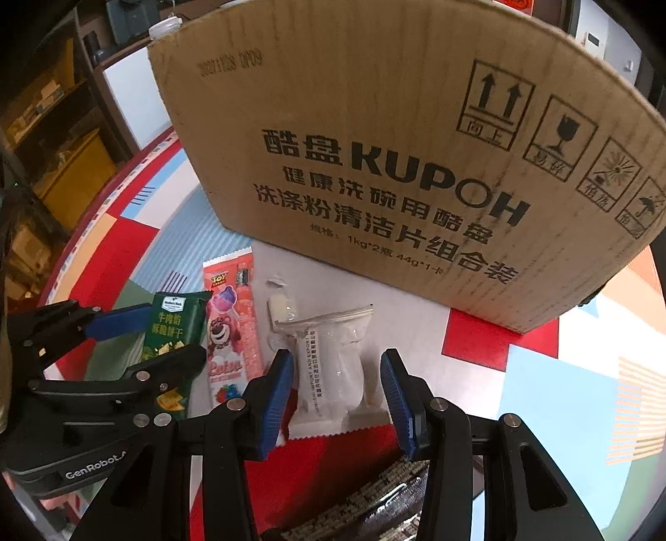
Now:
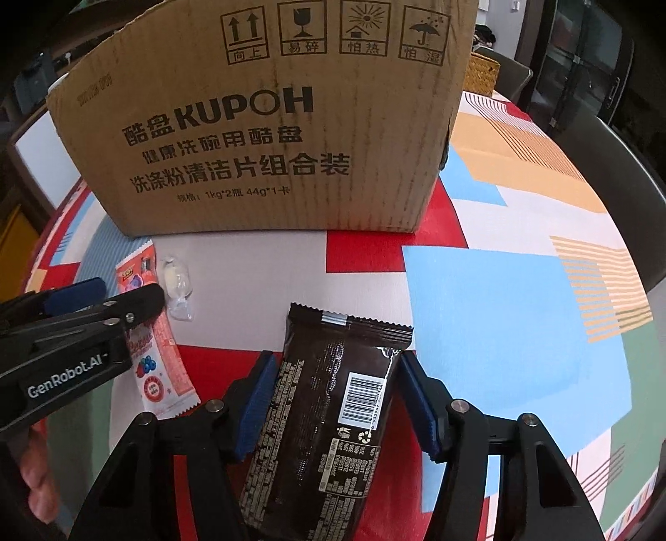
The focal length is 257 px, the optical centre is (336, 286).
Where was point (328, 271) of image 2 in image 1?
[443, 352]
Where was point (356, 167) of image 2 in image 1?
[517, 282]
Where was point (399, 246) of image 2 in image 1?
[507, 344]
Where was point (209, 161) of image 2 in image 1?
[371, 214]
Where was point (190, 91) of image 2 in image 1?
[386, 133]
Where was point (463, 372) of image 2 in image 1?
hidden
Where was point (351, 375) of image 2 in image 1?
hidden
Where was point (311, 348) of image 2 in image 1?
hidden
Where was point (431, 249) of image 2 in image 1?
[530, 353]
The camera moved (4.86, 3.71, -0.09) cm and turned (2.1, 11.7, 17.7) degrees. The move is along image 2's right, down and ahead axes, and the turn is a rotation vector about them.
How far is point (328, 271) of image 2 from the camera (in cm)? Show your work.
Match in image 1: (443, 352)
Lens distortion: too large to triangulate
Depth by eye ≈ 14.9 cm
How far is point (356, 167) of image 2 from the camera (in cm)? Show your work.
Match in image 1: (517, 282)
Lens distortion: too large to triangulate
Depth by eye ≈ 11.4 cm
